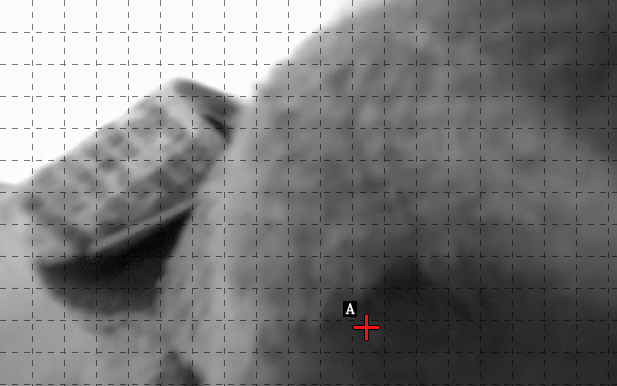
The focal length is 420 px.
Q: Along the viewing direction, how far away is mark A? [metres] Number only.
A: 0.063
